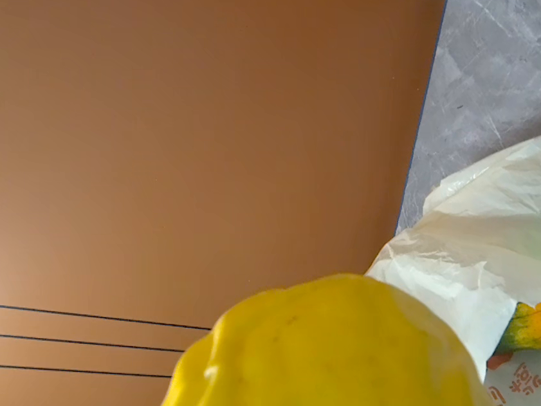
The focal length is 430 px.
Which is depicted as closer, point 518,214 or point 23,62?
point 518,214

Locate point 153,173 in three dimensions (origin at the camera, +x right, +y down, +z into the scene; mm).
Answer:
(-157, -37, 645)

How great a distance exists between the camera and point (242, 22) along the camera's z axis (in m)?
0.66

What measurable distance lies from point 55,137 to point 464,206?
0.51 meters

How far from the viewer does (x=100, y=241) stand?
2.085 ft

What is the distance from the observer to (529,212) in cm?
29.7

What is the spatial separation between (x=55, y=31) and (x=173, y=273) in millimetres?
328

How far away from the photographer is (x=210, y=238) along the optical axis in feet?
2.19

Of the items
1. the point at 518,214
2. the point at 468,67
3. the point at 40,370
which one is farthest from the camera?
the point at 40,370

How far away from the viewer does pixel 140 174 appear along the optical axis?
641mm

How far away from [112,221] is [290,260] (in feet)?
0.85

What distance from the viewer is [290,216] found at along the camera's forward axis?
0.69 meters

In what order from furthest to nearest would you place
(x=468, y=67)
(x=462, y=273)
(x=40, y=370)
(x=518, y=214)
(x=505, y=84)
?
(x=40, y=370)
(x=468, y=67)
(x=505, y=84)
(x=518, y=214)
(x=462, y=273)

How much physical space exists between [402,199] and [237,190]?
0.29m

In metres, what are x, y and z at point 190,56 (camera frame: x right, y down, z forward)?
(-0.106, -0.192, 0.644)

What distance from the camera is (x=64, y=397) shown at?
63.9cm

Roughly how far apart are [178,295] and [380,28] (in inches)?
20.12

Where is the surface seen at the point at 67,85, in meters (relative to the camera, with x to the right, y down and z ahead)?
(-0.251, -0.140, 0.613)

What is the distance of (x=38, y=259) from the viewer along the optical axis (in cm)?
62.0

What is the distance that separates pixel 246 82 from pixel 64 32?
0.765 ft

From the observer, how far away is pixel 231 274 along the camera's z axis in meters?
0.68

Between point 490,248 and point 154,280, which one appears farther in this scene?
point 154,280

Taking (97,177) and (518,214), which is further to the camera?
(97,177)
